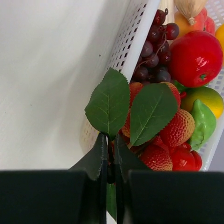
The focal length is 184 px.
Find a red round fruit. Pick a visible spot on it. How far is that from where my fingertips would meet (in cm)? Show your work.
Where the fingertips would meet: at (111, 137), depth ≈ 14.9 cm
Red round fruit: at (195, 57), depth ≈ 24.0 cm
Forward = object depth − fingertip depth = 24.0 − 14.9 = 9.1 cm
Right of the fingertips ≈ 11.1 cm
Down from the fingertips ≈ -9.3 cm
Distance = √(forward² + right² + down²) = √(9.1² + 11.1² + (-9.3)²) = 17.1 cm
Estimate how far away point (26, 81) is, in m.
0.223
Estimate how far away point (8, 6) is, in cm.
19.6
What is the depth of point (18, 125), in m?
0.229
